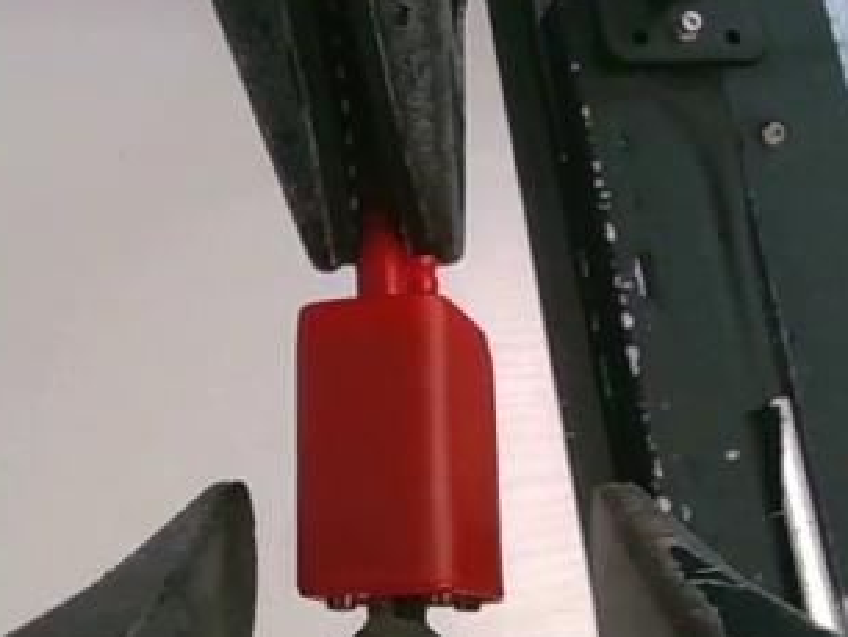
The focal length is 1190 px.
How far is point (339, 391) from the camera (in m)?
0.121
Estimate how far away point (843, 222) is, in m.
0.461
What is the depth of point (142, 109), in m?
0.403
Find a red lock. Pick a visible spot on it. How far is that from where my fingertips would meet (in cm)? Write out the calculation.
Where the fingertips would meet: pixel (423, 512), depth: about 14.9 cm
Red lock: pixel (400, 502), depth: about 11.7 cm
Ahead = object depth - fingertip depth = 11.7 - 14.9 = -3.2 cm
Right of the fingertips: about -0.2 cm
Down from the fingertips: about -0.5 cm
Distance = sqrt(ahead^2 + right^2 + down^2) = sqrt((-3.2)^2 + (-0.2)^2 + (-0.5)^2) = 3.2 cm
